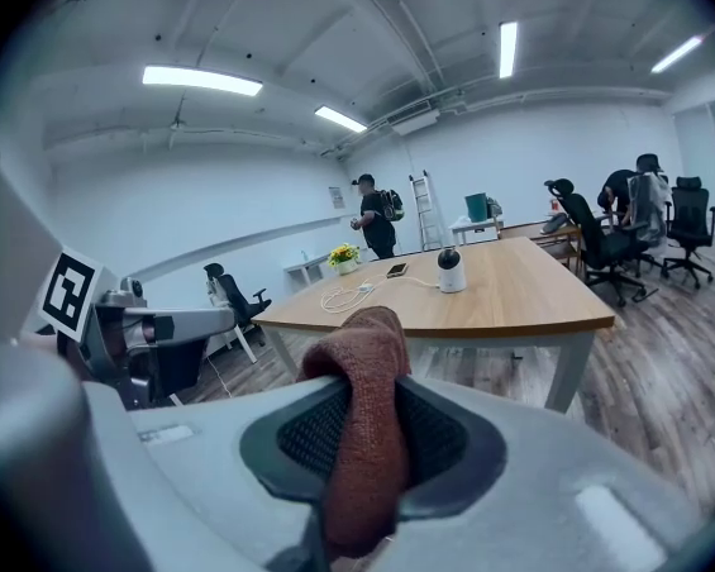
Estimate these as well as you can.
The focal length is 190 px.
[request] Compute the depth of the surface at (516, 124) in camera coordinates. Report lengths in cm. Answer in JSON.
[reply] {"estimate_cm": 224.4}
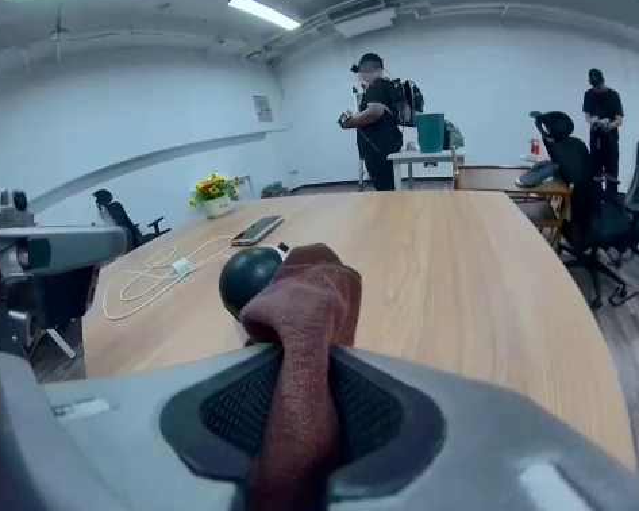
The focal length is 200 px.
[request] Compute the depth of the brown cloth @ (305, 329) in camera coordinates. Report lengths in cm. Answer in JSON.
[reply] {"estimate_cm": 9.7}
